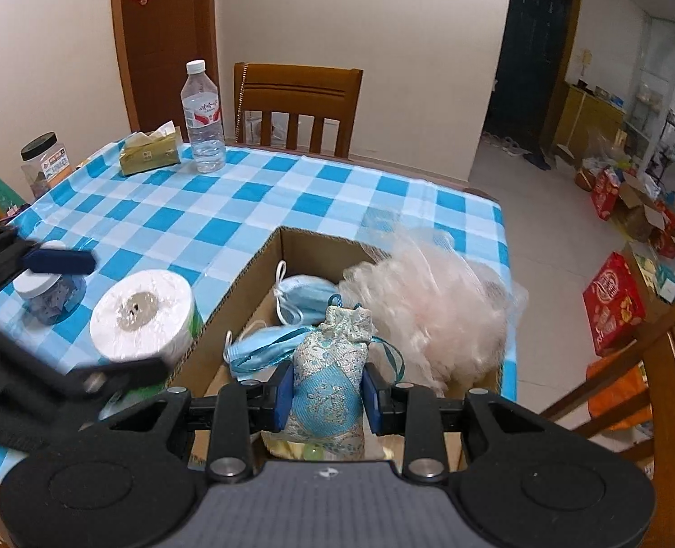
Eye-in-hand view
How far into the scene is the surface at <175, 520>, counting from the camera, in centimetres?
4.0cm.
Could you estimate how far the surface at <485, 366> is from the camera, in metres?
0.240m.
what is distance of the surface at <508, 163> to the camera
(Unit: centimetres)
253.9cm.
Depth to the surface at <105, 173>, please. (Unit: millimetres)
605mm.
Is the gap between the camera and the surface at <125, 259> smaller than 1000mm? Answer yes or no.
Yes.
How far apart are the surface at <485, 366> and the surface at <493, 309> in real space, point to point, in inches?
1.9in.
